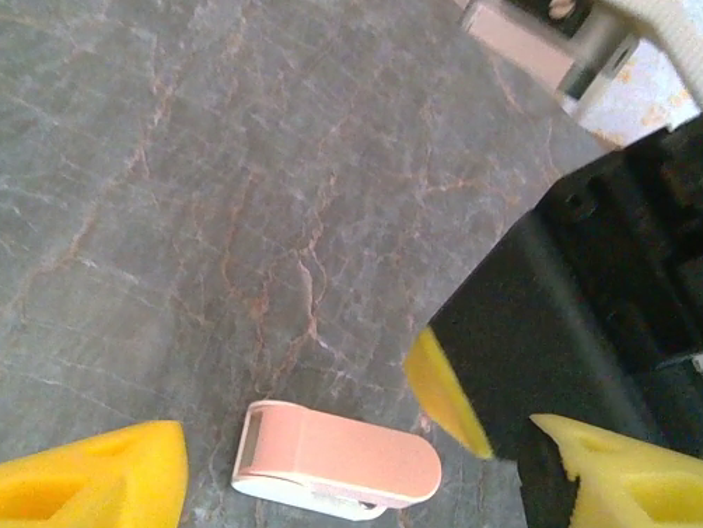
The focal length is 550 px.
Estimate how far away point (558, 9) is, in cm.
13.2
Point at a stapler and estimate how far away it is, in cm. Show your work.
Pixel: (339, 458)
Edge pixels: (240, 441), (436, 490)
Apparent size = √((436 - 240)² + (490 - 441)²) = 202 px
Physical size ≈ 6.8 cm
Distance from the camera = focal length · physical size / apparent size = 550 · 6.8 / 202 = 18.5 cm
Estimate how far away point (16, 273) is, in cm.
18.3
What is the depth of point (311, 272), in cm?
24.9
